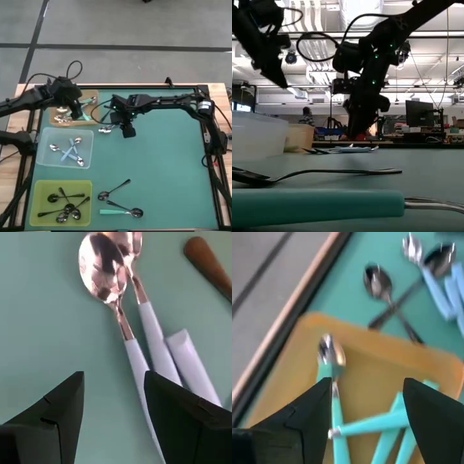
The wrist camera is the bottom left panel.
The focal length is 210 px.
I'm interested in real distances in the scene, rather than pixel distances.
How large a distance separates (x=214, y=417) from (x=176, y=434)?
1.7 centimetres

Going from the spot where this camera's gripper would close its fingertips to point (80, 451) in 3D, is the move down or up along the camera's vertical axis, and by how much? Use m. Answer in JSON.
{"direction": "down", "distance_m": 0.054}

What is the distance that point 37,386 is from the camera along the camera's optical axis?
13.9 cm

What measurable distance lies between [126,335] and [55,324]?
4.9 centimetres

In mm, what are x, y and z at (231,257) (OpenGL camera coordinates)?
(85, 67, -160)

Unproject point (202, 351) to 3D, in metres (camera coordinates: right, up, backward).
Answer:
(0.062, -0.003, -0.158)

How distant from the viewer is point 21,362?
0.449ft

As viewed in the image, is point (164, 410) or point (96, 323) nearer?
point (164, 410)

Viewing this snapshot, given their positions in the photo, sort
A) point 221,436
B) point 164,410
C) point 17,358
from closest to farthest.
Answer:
point 221,436 → point 164,410 → point 17,358

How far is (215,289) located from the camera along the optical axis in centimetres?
15.9

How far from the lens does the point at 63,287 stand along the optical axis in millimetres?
140

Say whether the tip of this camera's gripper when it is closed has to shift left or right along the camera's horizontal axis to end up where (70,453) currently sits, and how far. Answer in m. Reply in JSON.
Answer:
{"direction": "left", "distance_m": 0.018}

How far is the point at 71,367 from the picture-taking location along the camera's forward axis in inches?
5.61

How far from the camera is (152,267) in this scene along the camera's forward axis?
15.0cm

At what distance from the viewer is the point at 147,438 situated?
15.3 centimetres

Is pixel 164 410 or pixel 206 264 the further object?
pixel 206 264

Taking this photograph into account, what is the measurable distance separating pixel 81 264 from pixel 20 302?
0.156 feet

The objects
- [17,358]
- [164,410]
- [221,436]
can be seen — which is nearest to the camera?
[221,436]

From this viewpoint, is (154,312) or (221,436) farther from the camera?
(154,312)

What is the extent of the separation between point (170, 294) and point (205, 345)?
0.045m

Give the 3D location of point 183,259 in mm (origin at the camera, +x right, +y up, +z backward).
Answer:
(48, 63, -154)

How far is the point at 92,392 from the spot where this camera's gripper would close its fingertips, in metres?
0.042

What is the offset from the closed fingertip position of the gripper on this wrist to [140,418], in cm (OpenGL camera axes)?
(1.5, -3.2, -4.2)

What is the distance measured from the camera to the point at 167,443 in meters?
0.085

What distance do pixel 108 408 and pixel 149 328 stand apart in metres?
0.063

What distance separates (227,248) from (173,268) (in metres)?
0.044

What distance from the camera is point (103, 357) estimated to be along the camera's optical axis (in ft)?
0.479
